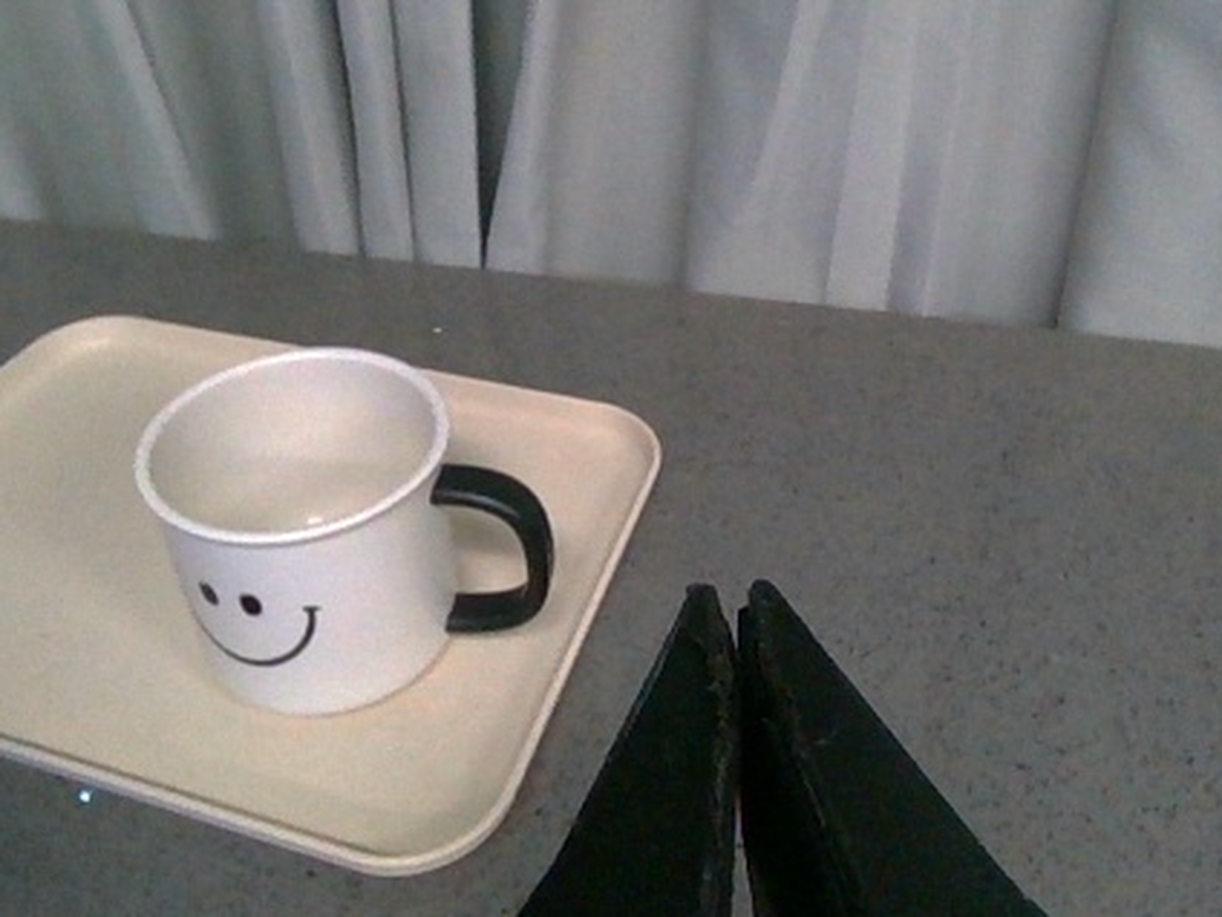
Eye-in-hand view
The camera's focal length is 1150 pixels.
Width-wise, the mug at pixel <298, 474> comes in at 9.0 centimeters.
